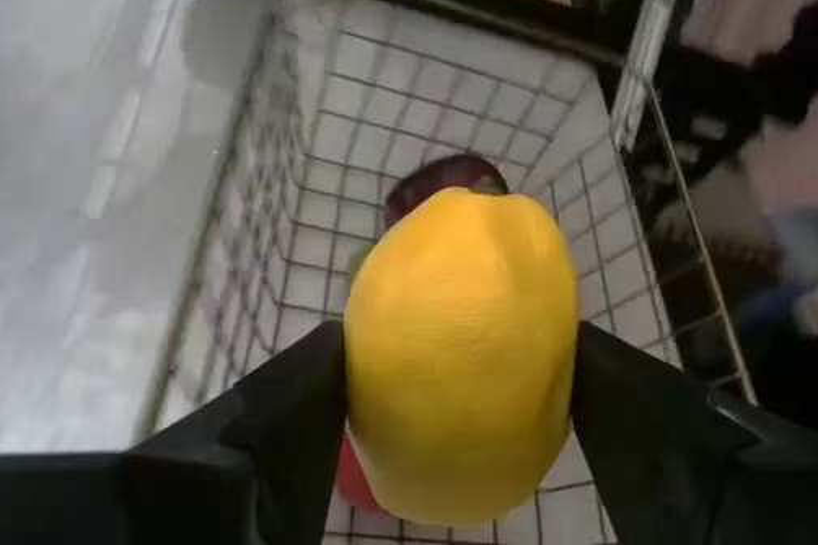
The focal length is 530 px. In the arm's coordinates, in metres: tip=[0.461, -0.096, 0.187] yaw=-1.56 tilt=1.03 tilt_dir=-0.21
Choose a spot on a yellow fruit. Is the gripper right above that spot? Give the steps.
Yellow fruit: at (461, 301)
Spot straight below the gripper: (456, 348)
Offset right in the picture ≈ -0.010 m
Offset up in the picture ≈ -0.005 m (measured parallel to the ground, though from here the point appears above the landing spot)
Picture right, in the arm's axes = (cos(yaw), sin(yaw)) = (cos(-1.56), sin(-1.56)) = (0.011, -1.000)
Picture up, in the arm's axes = (-sin(yaw), cos(yaw)) = (1.000, 0.011)
Move = offset right × picture right + offset up × picture up = -0.010 × (0.011, -1.000) + (-0.005) × (1.000, 0.011) = (-0.005, 0.010) m
New position = tip + move = (0.461, -0.096) + (-0.005, 0.010) = (0.456, -0.086) m
Distance to move = √((-0.005)² + 0.010²) = 0.011 m
Lined up (within 0.02 m)? 0.011 < 0.02, so yes
